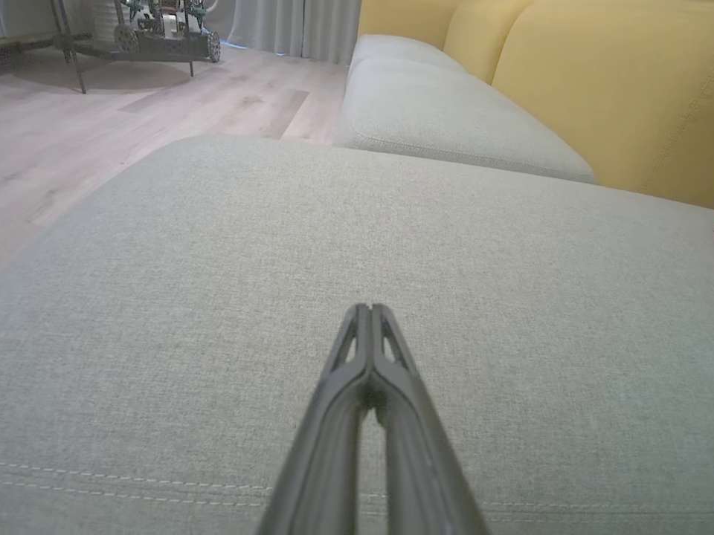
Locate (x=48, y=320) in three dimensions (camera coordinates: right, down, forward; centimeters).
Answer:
(-19.1, 3.3, 22.2)

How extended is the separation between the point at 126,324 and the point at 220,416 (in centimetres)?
8.8

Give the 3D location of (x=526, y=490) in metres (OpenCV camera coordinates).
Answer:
(0.094, 0.124, 0.190)

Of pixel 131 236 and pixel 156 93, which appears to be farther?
pixel 156 93

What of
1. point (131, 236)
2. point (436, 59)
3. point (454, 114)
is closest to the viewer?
point (131, 236)

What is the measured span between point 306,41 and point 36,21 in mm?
2084

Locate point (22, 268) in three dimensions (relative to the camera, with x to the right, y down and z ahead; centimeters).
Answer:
(-24.2, 0.1, 26.1)

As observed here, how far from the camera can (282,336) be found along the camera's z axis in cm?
23.0

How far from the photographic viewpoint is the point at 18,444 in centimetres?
17.4

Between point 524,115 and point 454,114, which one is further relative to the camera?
point 524,115

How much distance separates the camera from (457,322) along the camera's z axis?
0.256 m

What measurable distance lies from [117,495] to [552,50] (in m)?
1.402

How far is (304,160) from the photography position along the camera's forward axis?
448 millimetres

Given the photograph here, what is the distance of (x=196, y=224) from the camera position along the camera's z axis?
1.015 ft

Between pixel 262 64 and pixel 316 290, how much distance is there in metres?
3.112

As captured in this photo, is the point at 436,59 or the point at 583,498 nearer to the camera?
the point at 583,498

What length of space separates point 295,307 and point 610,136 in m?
0.862

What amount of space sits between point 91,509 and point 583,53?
1243 millimetres

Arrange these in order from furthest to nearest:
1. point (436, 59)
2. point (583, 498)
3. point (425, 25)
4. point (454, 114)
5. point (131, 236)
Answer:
point (425, 25) → point (436, 59) → point (454, 114) → point (131, 236) → point (583, 498)

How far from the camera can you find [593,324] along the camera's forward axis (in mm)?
271

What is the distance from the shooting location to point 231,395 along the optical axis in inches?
7.90

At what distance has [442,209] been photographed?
0.376 m

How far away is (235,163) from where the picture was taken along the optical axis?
1.375ft
